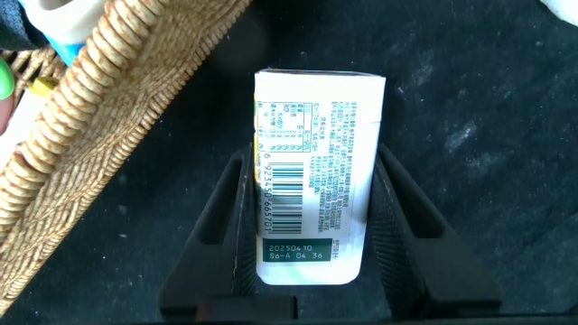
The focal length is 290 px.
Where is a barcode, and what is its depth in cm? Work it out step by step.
Pixel: (285, 199)
Edge pixels: (269, 198), (302, 198)
Size in the image = 302 - 269 = 33 px
True size ≈ 1.1 cm
Distance = focal length × true size / size in the image = 290 × 1.1 / 33 = 9.7 cm
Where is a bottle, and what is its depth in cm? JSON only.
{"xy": [65, 18], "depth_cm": 6.3}
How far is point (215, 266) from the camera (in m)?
0.070
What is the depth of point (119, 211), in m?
0.148
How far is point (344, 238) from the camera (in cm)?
10.4
